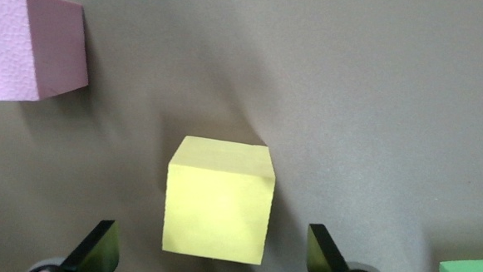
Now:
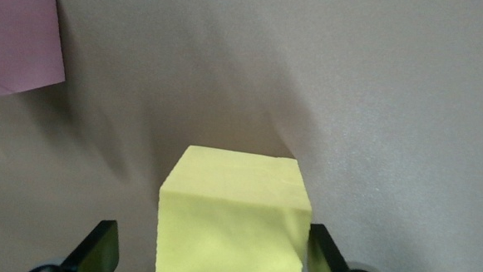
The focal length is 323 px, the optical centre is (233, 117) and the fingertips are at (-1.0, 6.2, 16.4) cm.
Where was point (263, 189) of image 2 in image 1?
[242, 165]
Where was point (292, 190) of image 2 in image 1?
[262, 166]
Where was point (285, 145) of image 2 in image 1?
[259, 136]
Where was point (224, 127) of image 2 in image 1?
[212, 122]
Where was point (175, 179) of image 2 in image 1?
[178, 158]
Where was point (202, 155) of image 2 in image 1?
[196, 142]
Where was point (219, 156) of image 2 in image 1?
[209, 143]
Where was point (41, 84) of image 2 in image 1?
[74, 88]
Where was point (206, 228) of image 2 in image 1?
[201, 191]
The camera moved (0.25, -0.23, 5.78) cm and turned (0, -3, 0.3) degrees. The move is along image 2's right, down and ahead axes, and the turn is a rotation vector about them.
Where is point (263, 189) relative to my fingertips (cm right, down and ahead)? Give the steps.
Same point in image 1: (242, 165)
Lens distortion: small
Corrected for the turn = (242, 165) rotated by (0, 3, -0.3) degrees = (259, 165)
Parallax in y = 165 − 189 = -24 px
Pixels from centre = 165 − 117 = 48 px
Depth = (focal length × move down − pixels from centre × move ahead) / parallax = (323 × (-0.23) − 48 × 5.78) / (-24) = (-74.29 − 277.44) / (-24) = -351.73 / (-24) = 14.7 cm
Right of the camera = (x − centre x) × depth / focal length = (263 − 233) × 14.7 / 323 = 1.4 cm
Down from the camera = (y − centre y) × depth / focal length = (189 − 117) × 14.7 / 323 = 3.3 cm
Offset = (right, down, depth) − fingertips = (1.4, 3.3, 14.7) − (-1.0, 6.2, 16.4) = (2.4, -2.9, -1.7) cm
Between the fingers? no
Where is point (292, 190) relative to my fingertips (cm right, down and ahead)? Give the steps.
Same point in image 1: (262, 166)
Lens distortion: small
Corrected for the turn = (262, 166) rotated by (0, 3, -0.3) degrees = (279, 166)
Parallax in y = 166 − 190 = -24 px
Pixels from centre = 166 − 117 = 49 px
Depth = (focal length × move down − pixels from centre × move ahead) / parallax = (323 × (-0.23) − 49 × 5.78) / (-24) = (-74.29 − 283.22) / (-24) = -357.51 / (-24) = 14.9 cm
Right of the camera = (x − centre x) × depth / focal length = (292 − 233) × 14.9 / 323 = 2.7 cm
Down from the camera = (y − centre y) × depth / focal length = (190 − 117) × 14.9 / 323 = 3.4 cm
Offset = (right, down, depth) − fingertips = (2.7, 3.4, 14.9) − (-1.0, 6.2, 16.4) = (3.7, -2.8, -1.5) cm
Between the fingers? no
